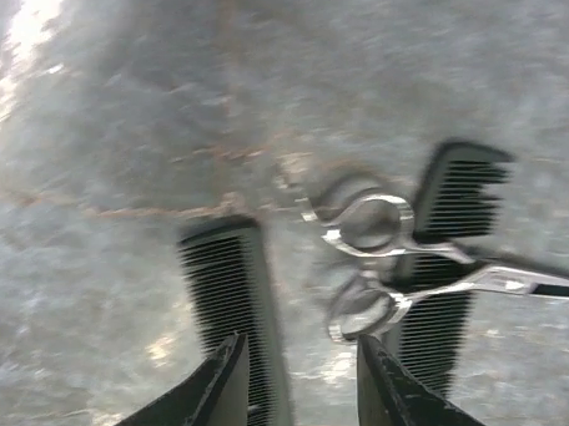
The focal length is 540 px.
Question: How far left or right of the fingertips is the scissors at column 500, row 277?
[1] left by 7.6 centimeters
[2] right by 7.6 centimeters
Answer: 2

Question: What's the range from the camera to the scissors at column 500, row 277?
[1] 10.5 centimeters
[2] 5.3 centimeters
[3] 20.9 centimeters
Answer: 3

